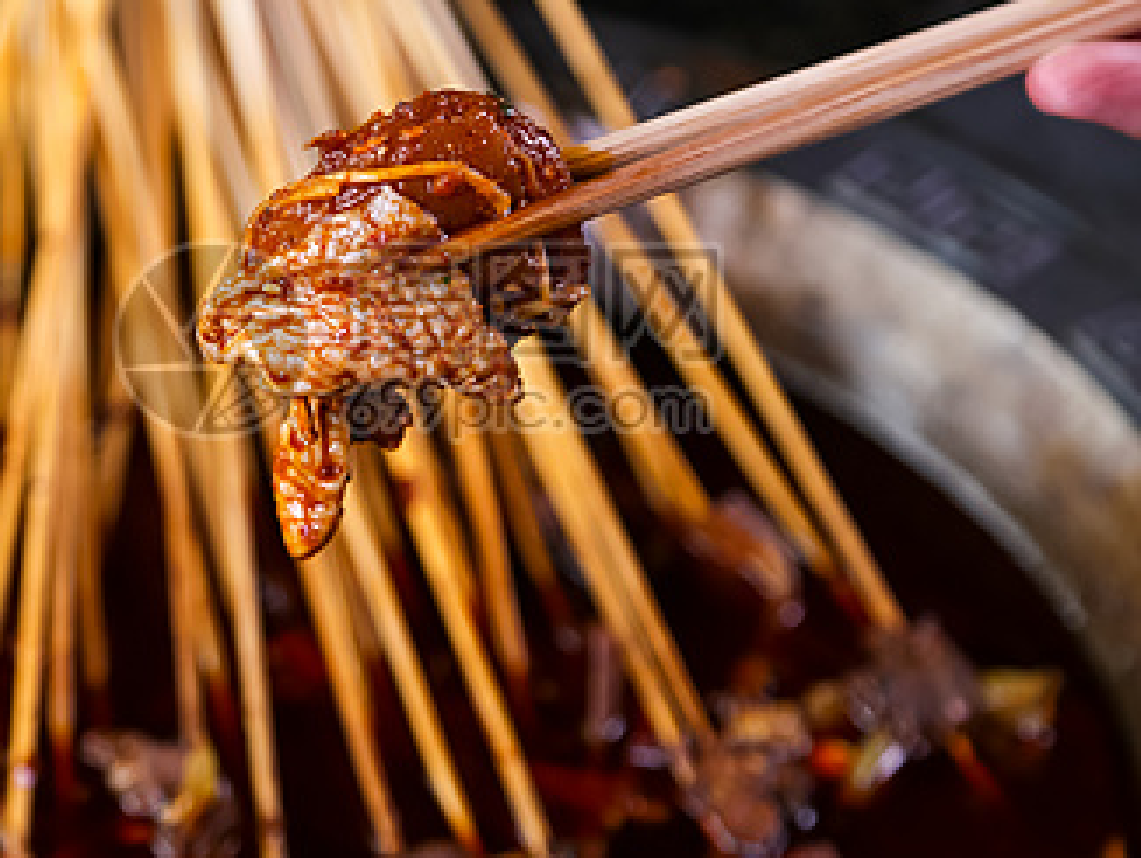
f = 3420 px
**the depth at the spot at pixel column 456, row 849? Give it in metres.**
0.479 m

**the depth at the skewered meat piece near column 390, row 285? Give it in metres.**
0.415 m

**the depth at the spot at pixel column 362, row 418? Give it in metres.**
0.438 m

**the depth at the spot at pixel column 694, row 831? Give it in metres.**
0.489 m

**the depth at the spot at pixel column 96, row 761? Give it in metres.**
0.494 m

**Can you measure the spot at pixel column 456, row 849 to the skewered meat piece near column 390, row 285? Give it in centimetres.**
10.1 cm

